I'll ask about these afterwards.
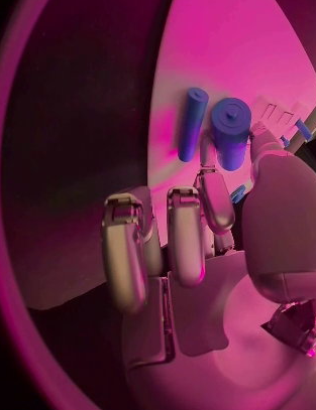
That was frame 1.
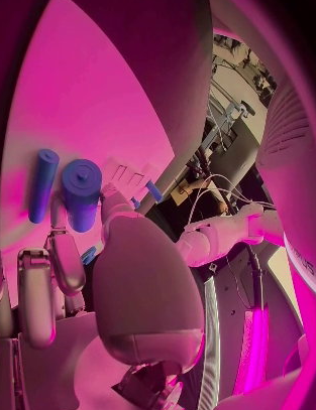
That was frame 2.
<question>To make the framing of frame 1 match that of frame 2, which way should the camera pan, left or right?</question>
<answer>right</answer>
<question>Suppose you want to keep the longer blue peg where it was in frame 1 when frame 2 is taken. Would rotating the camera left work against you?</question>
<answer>no</answer>
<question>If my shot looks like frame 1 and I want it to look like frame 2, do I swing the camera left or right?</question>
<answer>right</answer>
